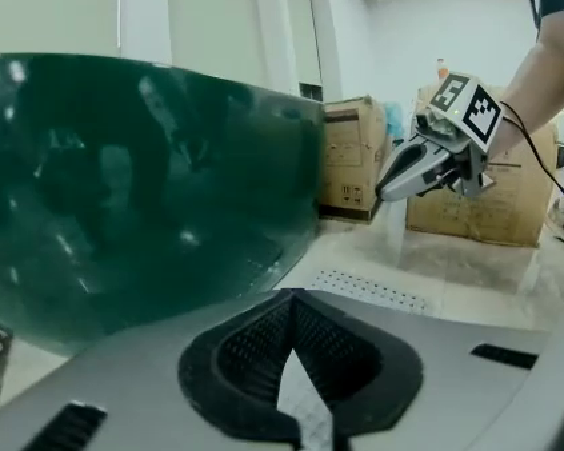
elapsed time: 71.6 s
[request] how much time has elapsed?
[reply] 71.6 s
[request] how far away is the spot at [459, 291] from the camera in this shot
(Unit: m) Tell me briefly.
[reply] Roughly 0.46 meters.
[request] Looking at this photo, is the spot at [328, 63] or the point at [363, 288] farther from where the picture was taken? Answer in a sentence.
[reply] I think the spot at [328, 63].
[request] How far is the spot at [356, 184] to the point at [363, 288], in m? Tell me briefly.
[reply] Looks like 0.46 meters.
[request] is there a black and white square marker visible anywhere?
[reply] Yes, there are black and white square markers in view.
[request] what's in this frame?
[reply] A wrist or gripper camera view with a big glossy green curved object on the left, cardboard boxes in the back, and an arm with another marker-tagged gripper on the right.
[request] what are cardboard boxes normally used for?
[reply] packing, shipping and storing things
